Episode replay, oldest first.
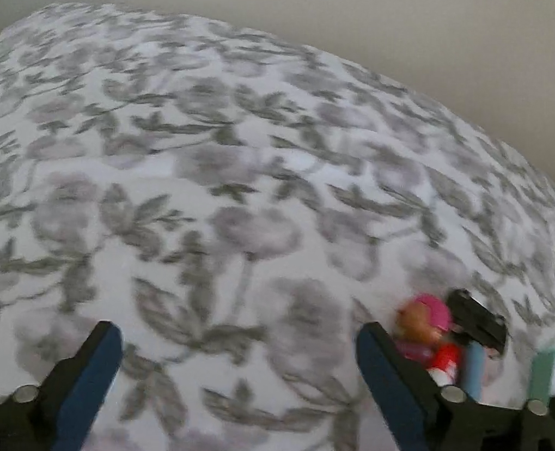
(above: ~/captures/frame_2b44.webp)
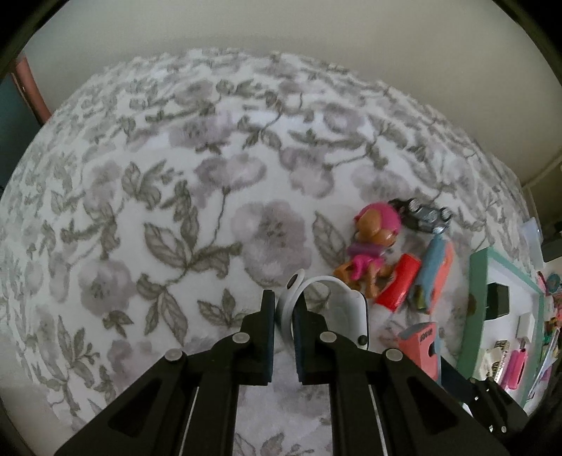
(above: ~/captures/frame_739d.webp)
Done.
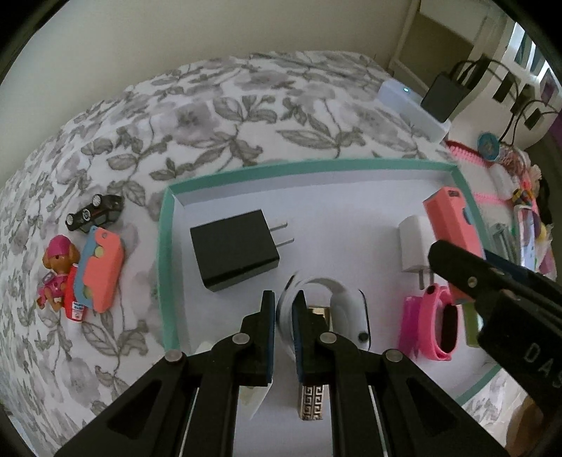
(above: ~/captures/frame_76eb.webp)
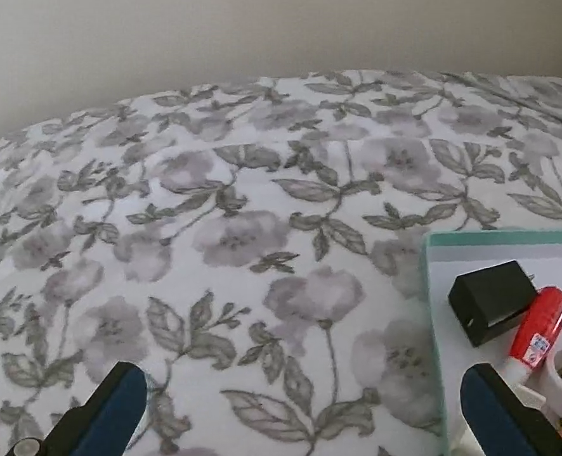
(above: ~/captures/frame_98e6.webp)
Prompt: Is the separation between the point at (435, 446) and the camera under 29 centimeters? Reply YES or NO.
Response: YES

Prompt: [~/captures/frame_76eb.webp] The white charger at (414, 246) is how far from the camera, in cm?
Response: About 14.4 centimeters from the camera.

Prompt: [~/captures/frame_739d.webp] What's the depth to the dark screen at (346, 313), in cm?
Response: Around 11.1 centimeters.

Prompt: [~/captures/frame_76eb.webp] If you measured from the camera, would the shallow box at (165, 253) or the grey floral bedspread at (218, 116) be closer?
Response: The nearer one is the shallow box.

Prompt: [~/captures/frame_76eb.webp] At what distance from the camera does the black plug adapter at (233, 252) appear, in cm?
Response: I'd say 13.2 centimeters.

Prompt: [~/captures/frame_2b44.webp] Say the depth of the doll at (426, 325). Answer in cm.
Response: Close to 20.3 centimeters.

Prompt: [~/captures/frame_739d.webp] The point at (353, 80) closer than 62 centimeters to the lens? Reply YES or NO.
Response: YES

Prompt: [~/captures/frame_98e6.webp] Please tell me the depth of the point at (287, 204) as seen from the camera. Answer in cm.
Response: It's 33.5 centimeters away.

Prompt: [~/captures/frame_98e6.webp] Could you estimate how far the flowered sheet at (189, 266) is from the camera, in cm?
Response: Its depth is about 30.6 centimeters.

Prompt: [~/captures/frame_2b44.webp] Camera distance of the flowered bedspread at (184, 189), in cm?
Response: About 26.5 centimeters from the camera.

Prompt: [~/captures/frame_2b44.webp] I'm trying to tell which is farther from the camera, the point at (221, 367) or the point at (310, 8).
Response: The point at (310, 8) is the more distant one.

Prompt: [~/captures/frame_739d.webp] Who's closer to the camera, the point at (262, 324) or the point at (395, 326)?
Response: The point at (262, 324), I think.

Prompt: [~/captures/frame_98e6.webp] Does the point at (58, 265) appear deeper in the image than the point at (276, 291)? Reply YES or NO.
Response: YES

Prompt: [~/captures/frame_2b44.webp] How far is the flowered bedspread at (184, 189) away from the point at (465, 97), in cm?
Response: Looks like 43.3 centimeters.

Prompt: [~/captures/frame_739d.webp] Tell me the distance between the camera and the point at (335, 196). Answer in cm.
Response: About 19.6 centimeters.

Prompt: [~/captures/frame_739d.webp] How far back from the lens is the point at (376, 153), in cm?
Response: 22.1 centimeters, roughly.

